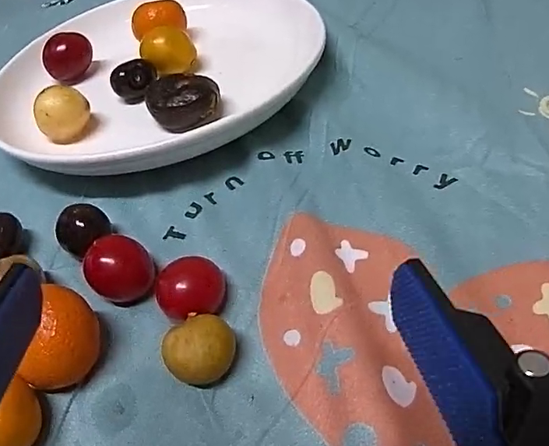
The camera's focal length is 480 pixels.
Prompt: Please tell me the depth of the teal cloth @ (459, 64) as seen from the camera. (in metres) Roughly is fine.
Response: 0.30 m

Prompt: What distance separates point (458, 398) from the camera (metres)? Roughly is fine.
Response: 0.08 m

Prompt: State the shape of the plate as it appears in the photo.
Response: Oval

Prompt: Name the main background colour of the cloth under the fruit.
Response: Muted teal blue

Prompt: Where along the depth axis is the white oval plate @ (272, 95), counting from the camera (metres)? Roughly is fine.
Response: 0.25 m

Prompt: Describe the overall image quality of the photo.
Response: The image is fairly soft and low in resolution, but the objects are clearly recognisable.

